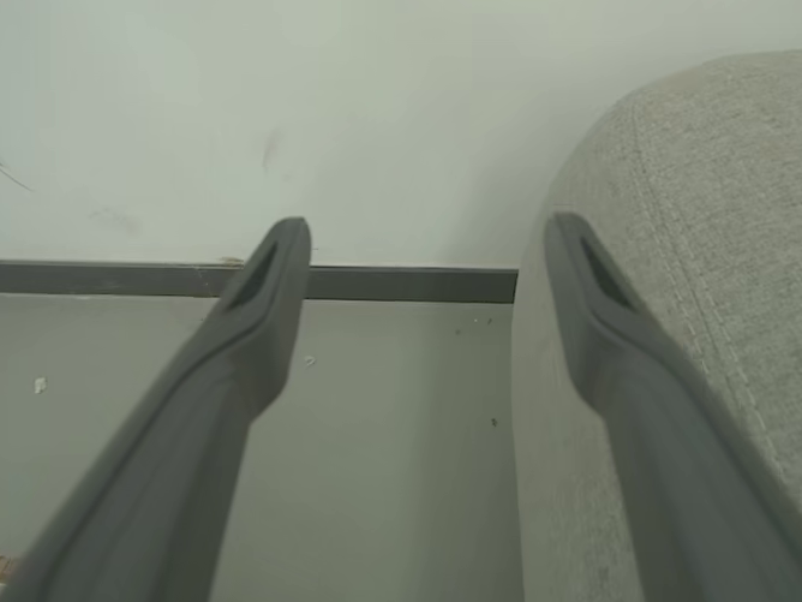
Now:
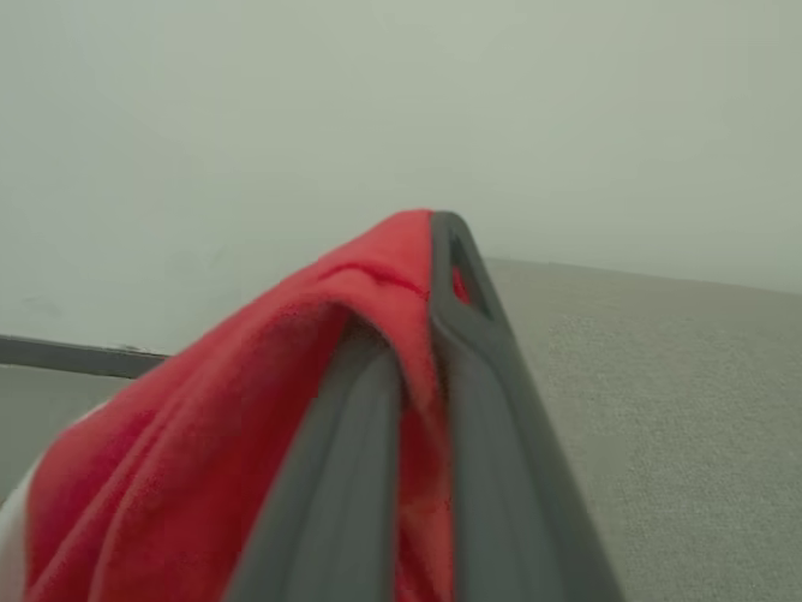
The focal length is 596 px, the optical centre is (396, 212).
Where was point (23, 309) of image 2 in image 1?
[84, 228]
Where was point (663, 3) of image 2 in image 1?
out of view
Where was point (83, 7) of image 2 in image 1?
out of view
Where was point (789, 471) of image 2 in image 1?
out of view
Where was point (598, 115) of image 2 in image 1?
out of view
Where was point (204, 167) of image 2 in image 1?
out of view
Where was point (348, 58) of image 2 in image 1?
out of view
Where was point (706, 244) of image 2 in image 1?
out of view
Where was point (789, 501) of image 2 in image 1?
out of view
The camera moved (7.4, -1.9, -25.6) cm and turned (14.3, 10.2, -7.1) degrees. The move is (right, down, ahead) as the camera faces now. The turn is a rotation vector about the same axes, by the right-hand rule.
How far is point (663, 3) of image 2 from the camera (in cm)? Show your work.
In image 1: out of view, so can't triangulate
Estimated depth ≈ 54.3 cm
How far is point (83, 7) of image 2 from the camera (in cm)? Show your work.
In image 1: out of view, so can't triangulate
Estimated depth ≈ 56.5 cm
